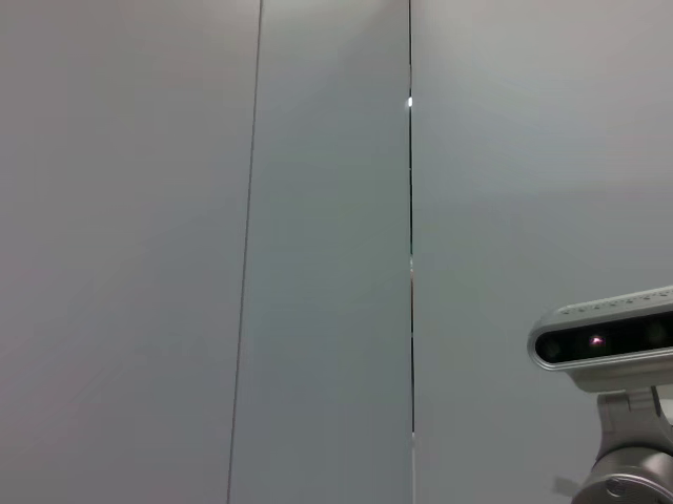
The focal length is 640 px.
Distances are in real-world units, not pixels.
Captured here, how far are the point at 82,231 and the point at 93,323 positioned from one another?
6.8cm

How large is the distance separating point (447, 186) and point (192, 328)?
498mm

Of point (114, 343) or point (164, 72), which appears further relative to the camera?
point (164, 72)

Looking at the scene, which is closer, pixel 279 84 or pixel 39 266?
pixel 39 266

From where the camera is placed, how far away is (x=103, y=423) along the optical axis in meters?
0.457

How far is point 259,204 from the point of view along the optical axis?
65.1 cm

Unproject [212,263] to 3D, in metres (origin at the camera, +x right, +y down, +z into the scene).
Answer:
(-0.106, 0.008, 0.581)

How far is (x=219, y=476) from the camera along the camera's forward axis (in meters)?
0.549

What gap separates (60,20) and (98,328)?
23.4 centimetres

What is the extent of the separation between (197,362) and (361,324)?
0.961ft

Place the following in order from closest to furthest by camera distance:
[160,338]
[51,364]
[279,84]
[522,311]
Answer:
[51,364], [160,338], [279,84], [522,311]

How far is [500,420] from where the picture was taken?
842mm

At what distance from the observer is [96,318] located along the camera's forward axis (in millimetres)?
466

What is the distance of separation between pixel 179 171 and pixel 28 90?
0.462 ft

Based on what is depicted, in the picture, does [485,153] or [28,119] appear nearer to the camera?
[28,119]

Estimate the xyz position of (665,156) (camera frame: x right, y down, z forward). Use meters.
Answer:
(0.395, -0.115, 0.761)

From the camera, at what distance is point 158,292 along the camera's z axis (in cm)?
52.1

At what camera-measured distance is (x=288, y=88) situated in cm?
72.2

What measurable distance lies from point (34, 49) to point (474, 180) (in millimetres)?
598

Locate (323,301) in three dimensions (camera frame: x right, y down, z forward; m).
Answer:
(-0.007, 0.054, 0.724)

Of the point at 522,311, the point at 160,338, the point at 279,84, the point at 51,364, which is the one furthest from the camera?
the point at 522,311

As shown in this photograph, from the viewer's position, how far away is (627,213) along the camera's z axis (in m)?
0.775

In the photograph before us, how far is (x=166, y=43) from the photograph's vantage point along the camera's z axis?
575 millimetres
